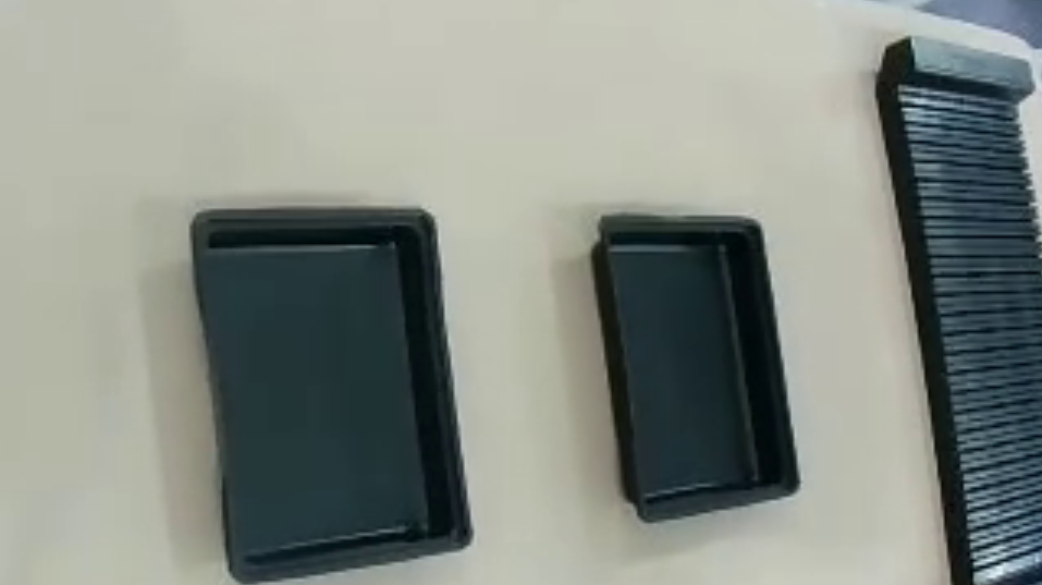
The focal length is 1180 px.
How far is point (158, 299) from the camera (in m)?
0.591
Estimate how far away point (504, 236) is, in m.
0.705
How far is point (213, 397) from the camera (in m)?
0.581
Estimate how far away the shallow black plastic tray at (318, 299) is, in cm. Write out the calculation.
Real size ≈ 18.8 cm
Edge pixels: (309, 210), (351, 567)
Size in the image = √((351 − 309)² + (567 − 210)²) = 359 px
Depth = focal length × real size ÷ size in the image = 1180 × 18.8 ÷ 359 = 61.8 cm
